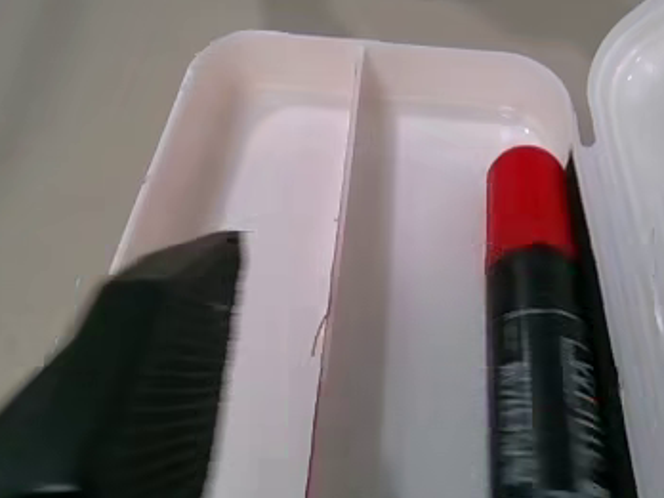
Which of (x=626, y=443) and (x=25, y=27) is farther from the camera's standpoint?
(x=25, y=27)

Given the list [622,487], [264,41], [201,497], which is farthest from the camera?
[264,41]

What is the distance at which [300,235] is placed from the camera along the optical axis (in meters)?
0.17

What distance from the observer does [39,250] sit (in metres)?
0.18

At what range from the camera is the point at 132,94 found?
0.22m

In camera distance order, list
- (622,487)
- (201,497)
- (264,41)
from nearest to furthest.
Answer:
(201,497) → (622,487) → (264,41)

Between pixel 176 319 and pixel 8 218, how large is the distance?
12.7cm

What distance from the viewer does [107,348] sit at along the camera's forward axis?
0.07m

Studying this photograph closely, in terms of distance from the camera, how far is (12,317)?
0.550ft

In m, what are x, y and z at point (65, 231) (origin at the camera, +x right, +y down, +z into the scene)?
(-0.062, -0.004, 0.184)

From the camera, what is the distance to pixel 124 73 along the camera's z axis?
0.728ft

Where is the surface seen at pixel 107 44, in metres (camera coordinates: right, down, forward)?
(-0.067, -0.062, 0.231)

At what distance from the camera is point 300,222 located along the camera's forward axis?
0.575 feet

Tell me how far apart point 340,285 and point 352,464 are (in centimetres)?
4.1

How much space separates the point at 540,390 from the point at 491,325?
0.059 feet

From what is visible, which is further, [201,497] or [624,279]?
[624,279]

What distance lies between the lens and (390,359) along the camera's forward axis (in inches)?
6.13

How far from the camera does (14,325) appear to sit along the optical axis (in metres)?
0.17

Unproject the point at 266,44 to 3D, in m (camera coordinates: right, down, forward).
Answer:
(-0.016, -0.050, 0.184)

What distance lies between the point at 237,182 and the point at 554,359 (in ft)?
0.29

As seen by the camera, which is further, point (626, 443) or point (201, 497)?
point (626, 443)

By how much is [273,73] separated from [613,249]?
9.5cm

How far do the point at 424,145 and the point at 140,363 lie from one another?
0.14 meters
